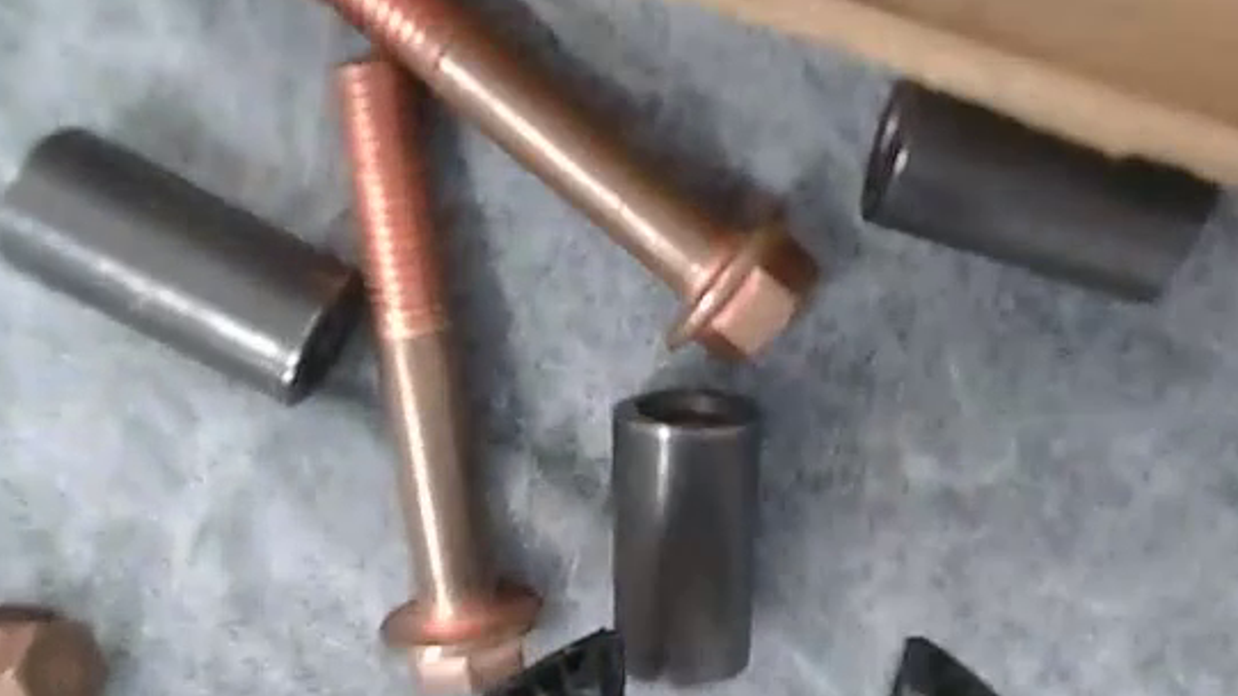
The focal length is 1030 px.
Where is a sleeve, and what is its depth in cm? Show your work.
Pixel: (683, 536)
Edge pixels: (686, 388), (686, 683)
Apparent size = 683 − 388 = 295 px
True size ≈ 3.7 cm
Depth = focal length × true size ÷ apparent size = 1030 × 3.7 ÷ 295 = 12.9 cm
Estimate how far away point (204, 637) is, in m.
0.14
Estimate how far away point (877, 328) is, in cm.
13.0
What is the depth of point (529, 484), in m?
0.14
